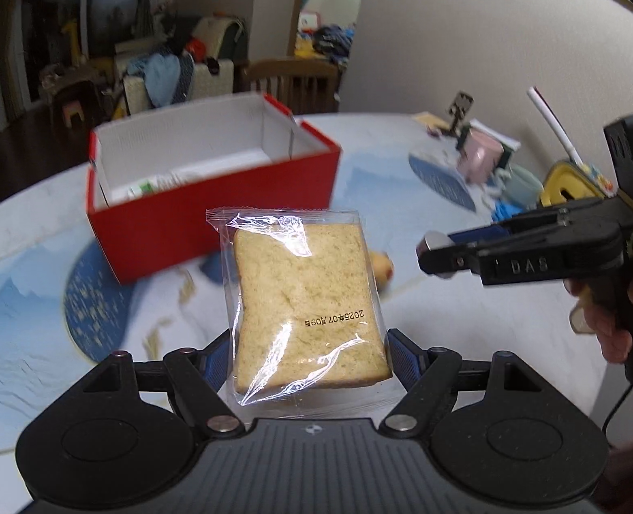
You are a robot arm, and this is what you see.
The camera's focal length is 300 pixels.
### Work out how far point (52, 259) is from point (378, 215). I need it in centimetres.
46.9 cm

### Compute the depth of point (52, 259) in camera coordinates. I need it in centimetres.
28.9 cm

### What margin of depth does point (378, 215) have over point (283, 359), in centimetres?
30.2 cm

